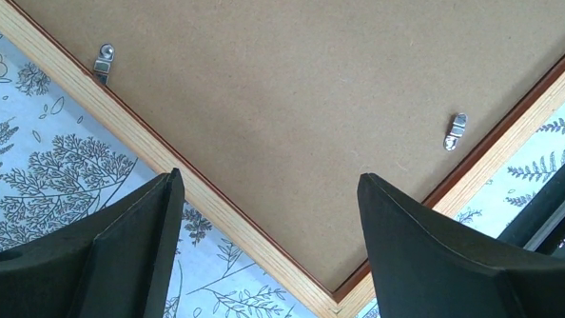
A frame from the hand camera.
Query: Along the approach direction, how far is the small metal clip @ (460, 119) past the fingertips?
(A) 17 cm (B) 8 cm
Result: B
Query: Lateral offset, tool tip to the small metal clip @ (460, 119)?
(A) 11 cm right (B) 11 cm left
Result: A
